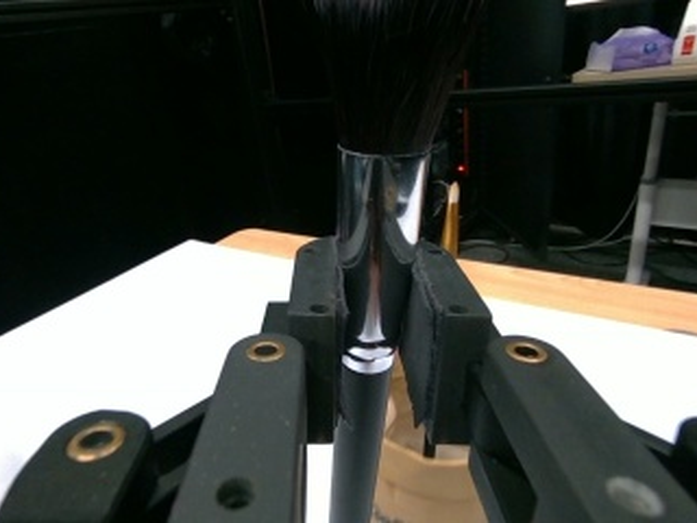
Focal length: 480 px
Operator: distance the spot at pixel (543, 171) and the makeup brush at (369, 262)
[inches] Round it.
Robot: 64 inches.
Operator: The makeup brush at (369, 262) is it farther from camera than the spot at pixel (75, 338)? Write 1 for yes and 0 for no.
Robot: 0
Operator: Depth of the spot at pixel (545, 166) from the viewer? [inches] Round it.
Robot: 61 inches.
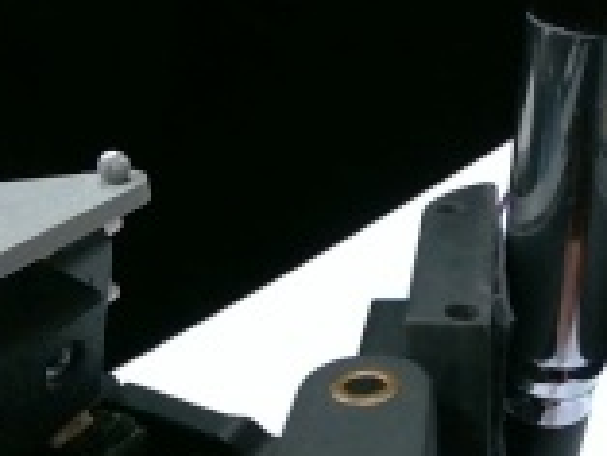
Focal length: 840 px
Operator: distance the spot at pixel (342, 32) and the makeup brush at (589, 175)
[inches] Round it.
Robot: 46 inches.
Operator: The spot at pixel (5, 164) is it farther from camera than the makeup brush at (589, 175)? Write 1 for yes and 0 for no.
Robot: 1
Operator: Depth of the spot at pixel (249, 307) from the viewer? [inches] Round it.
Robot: 20 inches.
